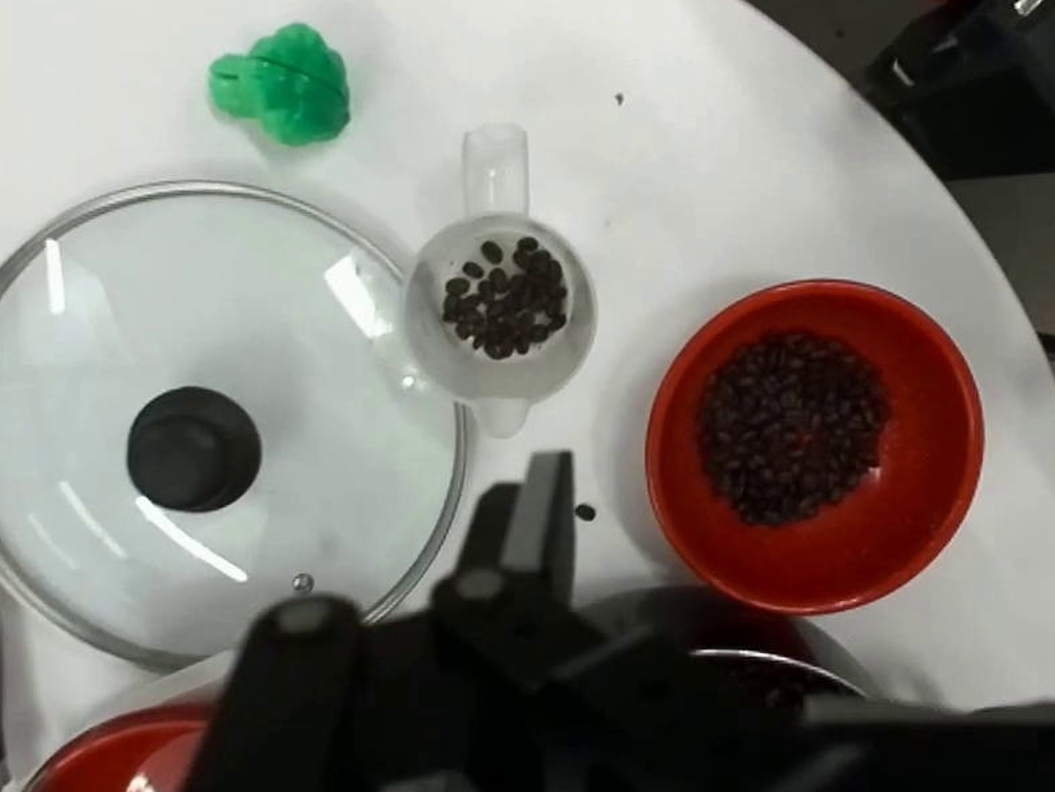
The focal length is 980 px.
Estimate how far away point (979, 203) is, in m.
1.25
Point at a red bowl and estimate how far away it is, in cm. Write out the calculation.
Pixel: (926, 458)
Edge pixels: (647, 448), (983, 448)
Apparent span = 983 − 647 = 336 px
Physical span ≈ 17.0 cm
Distance from the camera = focal length × physical span / apparent span = 980 × 17.0 / 336 = 49.6 cm
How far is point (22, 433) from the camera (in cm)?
47.5
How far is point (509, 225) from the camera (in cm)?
48.8
